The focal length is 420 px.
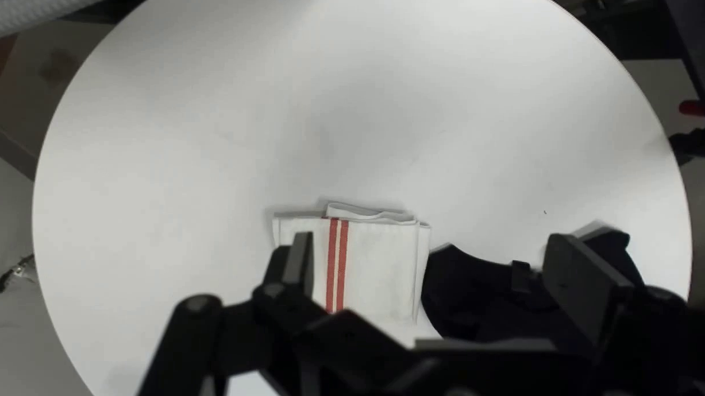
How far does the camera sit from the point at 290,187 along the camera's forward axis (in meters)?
0.560

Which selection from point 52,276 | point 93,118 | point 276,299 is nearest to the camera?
point 276,299

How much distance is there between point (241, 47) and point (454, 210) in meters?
0.336

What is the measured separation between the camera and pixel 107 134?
0.570 m

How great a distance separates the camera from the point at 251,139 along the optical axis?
549mm

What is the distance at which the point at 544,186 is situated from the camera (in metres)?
0.523

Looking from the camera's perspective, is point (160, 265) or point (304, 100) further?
point (160, 265)

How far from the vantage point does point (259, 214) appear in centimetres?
57.6

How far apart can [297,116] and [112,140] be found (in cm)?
26.0

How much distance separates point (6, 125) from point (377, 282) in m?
1.452

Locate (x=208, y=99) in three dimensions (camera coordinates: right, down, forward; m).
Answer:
(-0.186, -0.128, 0.542)

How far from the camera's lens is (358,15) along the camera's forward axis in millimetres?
495

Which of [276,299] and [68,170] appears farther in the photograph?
[68,170]

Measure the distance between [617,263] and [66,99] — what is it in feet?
2.414

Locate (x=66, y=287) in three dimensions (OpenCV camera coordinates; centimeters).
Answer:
(-43.9, 13.8, 64.3)

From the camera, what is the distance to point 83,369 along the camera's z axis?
682 mm

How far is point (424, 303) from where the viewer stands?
0.569 meters

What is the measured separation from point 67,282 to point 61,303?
0.134 ft

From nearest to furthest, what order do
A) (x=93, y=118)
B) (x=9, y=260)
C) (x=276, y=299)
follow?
(x=276, y=299), (x=93, y=118), (x=9, y=260)

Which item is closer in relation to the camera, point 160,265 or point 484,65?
point 484,65

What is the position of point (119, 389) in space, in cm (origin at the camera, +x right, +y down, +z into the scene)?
(-38.2, 31.4, 68.4)

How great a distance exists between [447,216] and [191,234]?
0.356 metres

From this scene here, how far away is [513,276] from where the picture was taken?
54.8 centimetres
